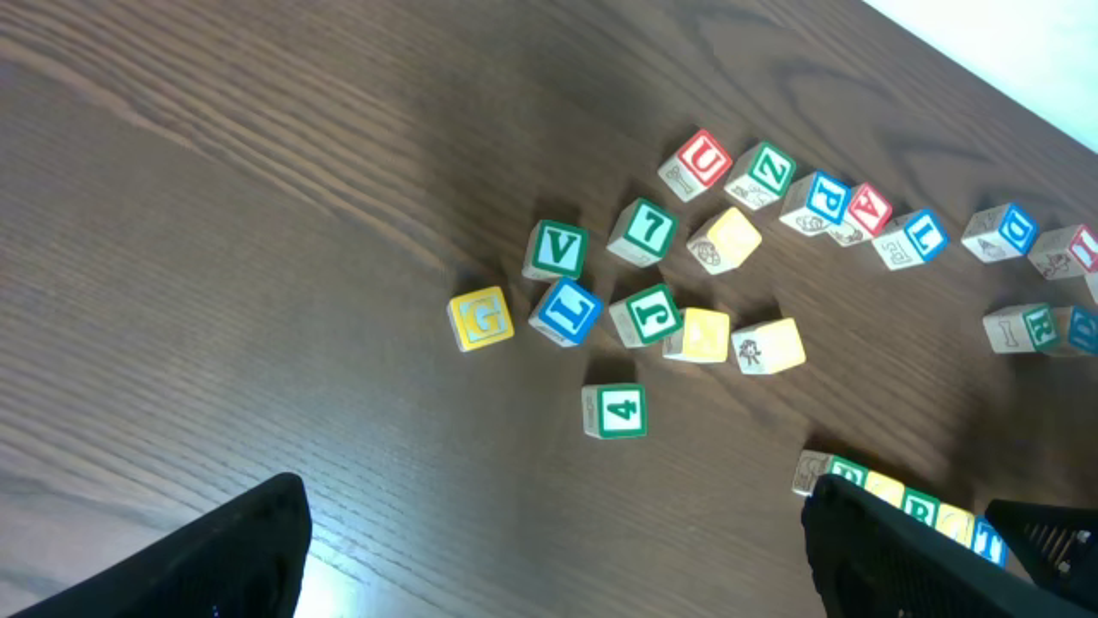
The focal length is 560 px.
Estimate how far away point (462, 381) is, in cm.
33.7
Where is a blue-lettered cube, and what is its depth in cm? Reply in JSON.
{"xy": [570, 308], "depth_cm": 32.6}
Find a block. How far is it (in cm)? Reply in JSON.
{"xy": [726, 241], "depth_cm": 35.7}
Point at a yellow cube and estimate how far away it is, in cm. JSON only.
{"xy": [695, 344], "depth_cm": 34.4}
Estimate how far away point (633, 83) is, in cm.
39.0
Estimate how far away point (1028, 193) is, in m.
0.466
